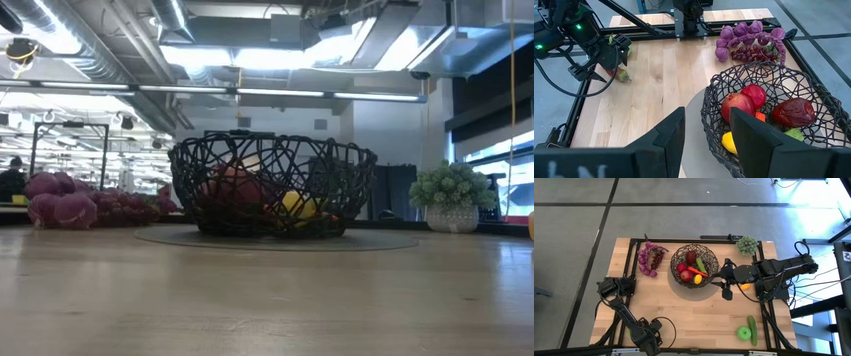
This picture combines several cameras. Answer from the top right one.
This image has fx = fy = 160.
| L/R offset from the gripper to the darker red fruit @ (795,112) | 23.1 cm to the right |
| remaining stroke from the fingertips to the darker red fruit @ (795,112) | 22.9 cm |
